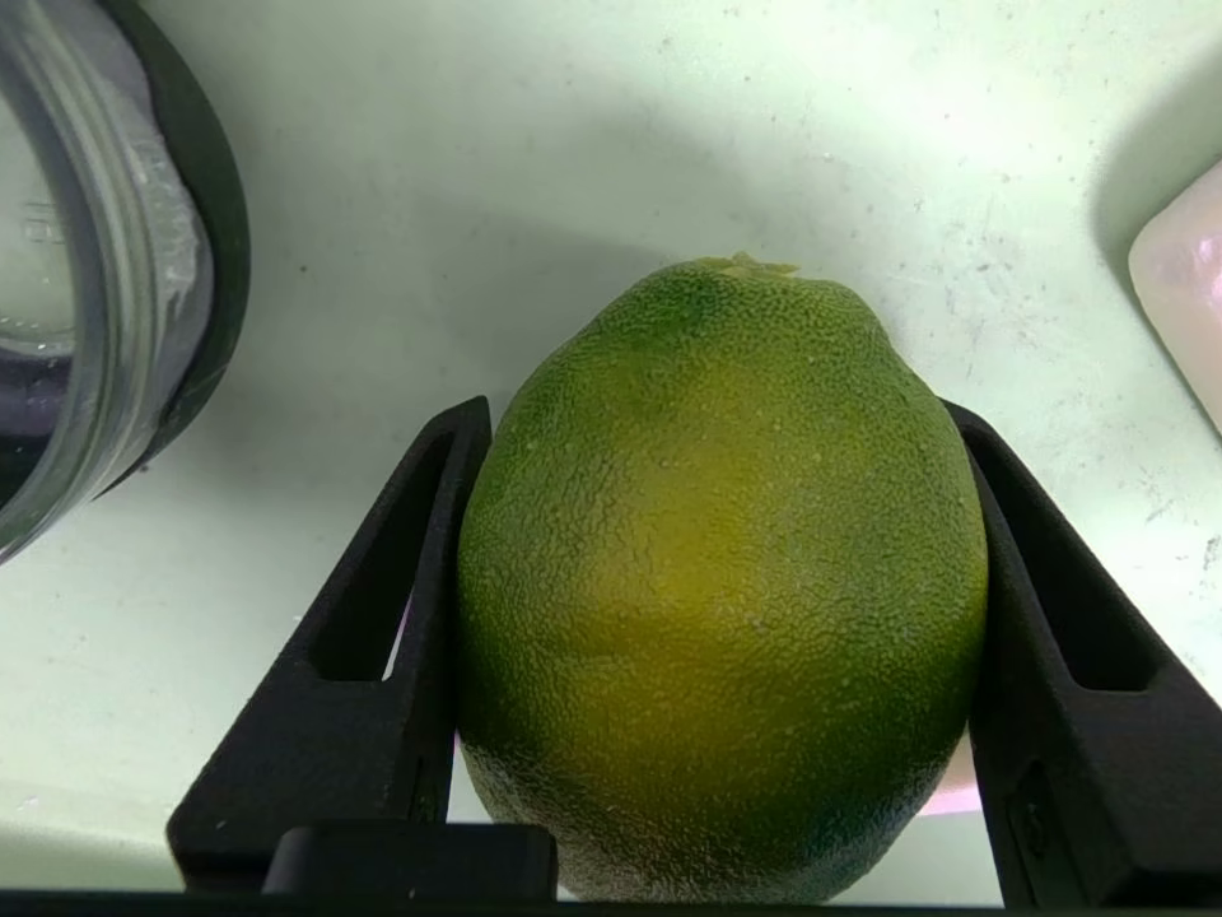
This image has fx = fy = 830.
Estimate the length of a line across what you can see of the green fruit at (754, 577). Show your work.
Real size ≈ 5.7 cm
Endpoints: (458, 574), (985, 580)
Apparent size = sqrt((985 - 458)^2 + (580 - 574)^2) = 527 px
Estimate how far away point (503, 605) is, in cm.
8.7
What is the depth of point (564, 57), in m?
0.12
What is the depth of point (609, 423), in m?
0.09
